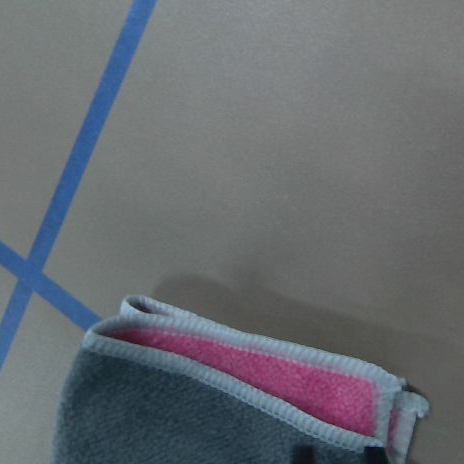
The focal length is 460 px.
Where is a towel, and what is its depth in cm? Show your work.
Pixel: (169, 384)
Edges: (67, 379), (404, 379)
Size in the image = 404 - 67 = 337 px
Real size ≈ 12.0 cm
Distance = focal length * real size / size in the image = 460 * 12.0 / 337 = 16.4 cm
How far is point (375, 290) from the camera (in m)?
0.164
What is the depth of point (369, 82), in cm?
16.1
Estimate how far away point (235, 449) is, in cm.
16.1
